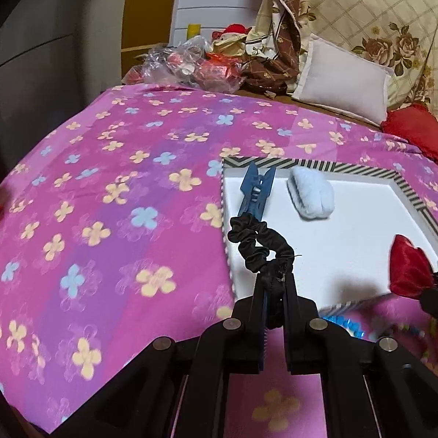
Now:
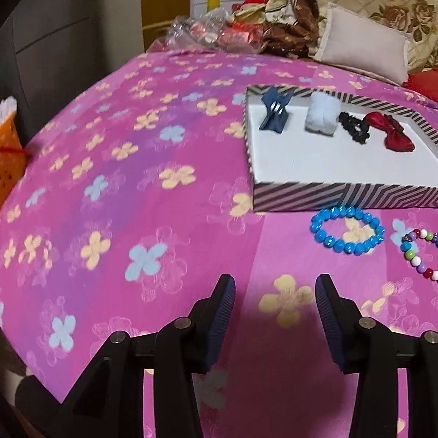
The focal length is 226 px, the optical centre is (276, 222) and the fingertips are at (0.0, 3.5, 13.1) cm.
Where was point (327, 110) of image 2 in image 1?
[309, 189]
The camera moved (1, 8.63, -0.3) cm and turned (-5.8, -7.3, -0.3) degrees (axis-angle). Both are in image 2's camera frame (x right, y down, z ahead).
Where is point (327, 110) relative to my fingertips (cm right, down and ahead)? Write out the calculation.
Match in image 1: (309, 189)
Lens distortion: too large to triangulate
Estimated depth ≈ 26.8 cm
Right of the camera ≈ 6.7 cm
Down from the camera ≈ -14.8 cm
From the fingertips = (right, down, depth) − fingertips = (6.7, -14.8, 26.8) − (0.0, 3.5, 13.1) = (6.7, -18.3, 13.7) cm
Between the fingers? no
